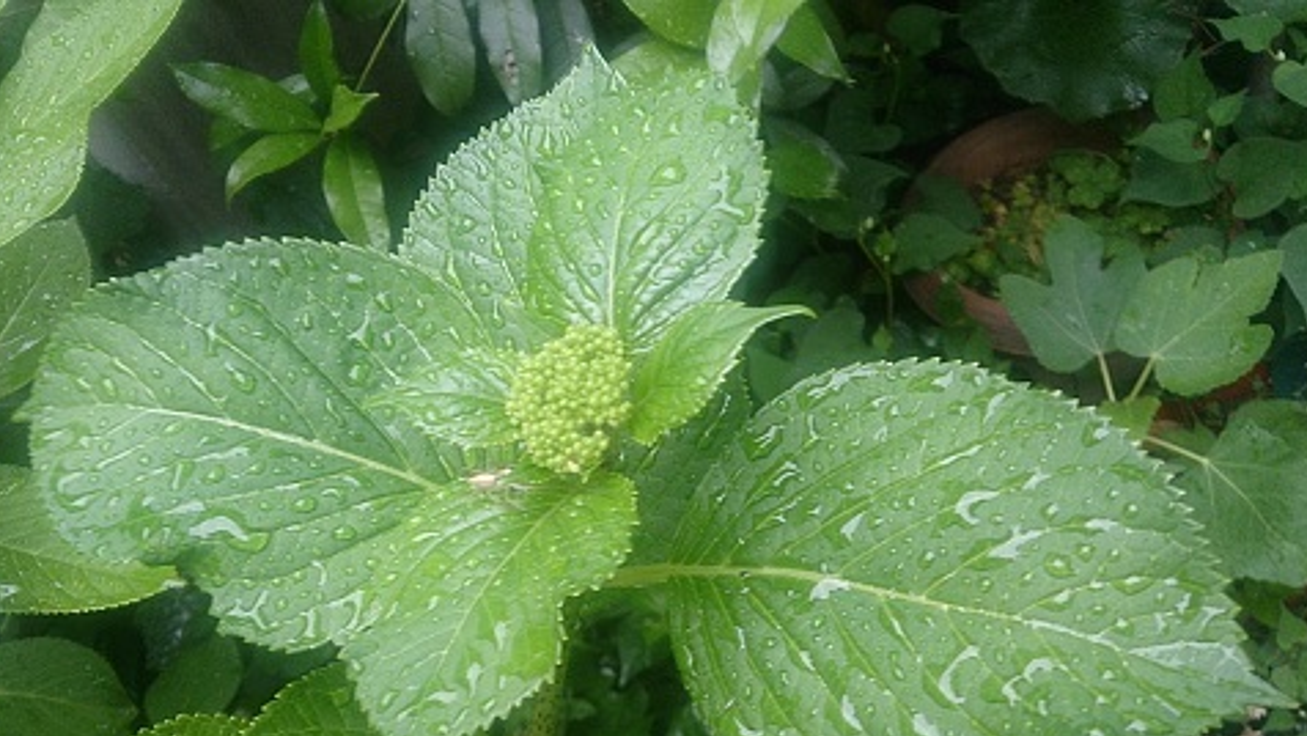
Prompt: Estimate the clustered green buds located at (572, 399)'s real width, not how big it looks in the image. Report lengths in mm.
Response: Around 32 millimetres

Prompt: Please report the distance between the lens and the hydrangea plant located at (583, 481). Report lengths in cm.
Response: Around 46.0 centimetres

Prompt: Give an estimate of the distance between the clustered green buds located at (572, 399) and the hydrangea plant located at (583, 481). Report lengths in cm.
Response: Around 2.2 centimetres

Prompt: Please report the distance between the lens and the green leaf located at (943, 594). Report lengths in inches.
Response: Around 17.9 inches

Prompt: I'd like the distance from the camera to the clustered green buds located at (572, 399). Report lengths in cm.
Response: Around 44.8 centimetres

